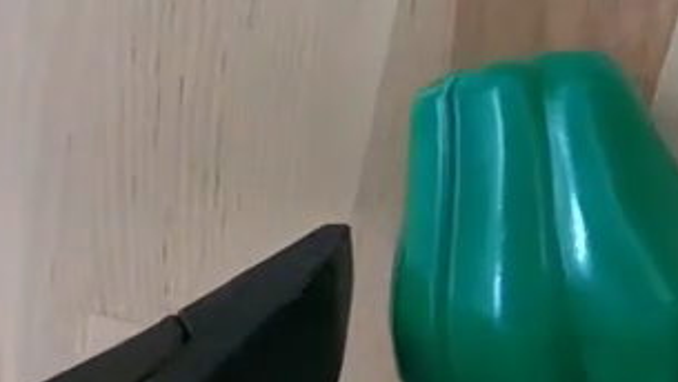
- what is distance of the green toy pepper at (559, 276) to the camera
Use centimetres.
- roughly 8.0 centimetres
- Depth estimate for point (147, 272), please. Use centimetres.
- roughly 13.6 centimetres
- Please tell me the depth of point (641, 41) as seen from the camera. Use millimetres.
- roughly 108 millimetres
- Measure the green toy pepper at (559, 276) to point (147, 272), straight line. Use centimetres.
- roughly 8.0 centimetres
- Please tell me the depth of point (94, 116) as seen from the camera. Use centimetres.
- roughly 12.8 centimetres
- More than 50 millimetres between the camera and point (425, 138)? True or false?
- true
